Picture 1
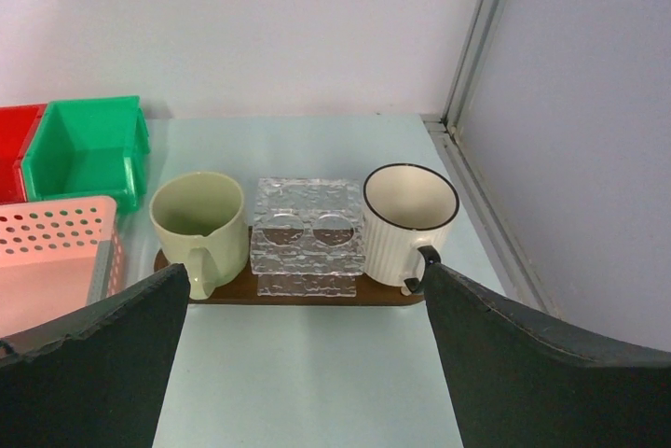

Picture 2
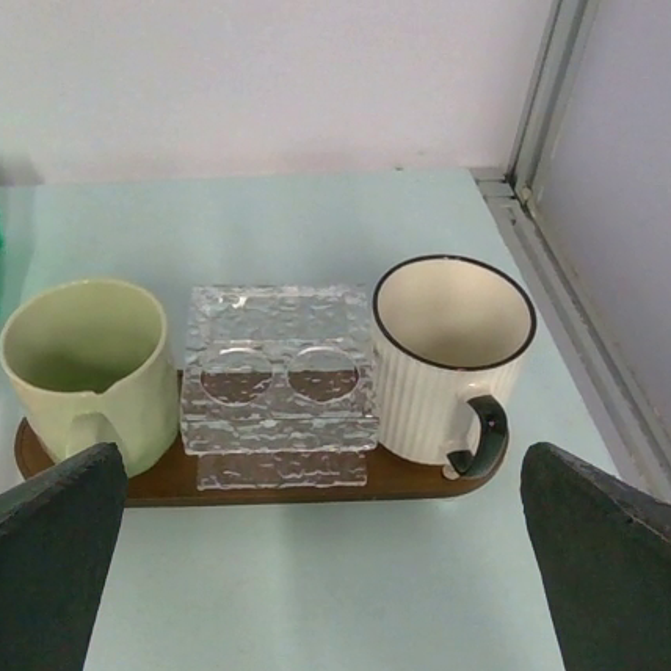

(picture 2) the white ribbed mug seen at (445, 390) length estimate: 0.121 m.
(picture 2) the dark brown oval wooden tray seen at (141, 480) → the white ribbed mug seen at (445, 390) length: 0.184 m.
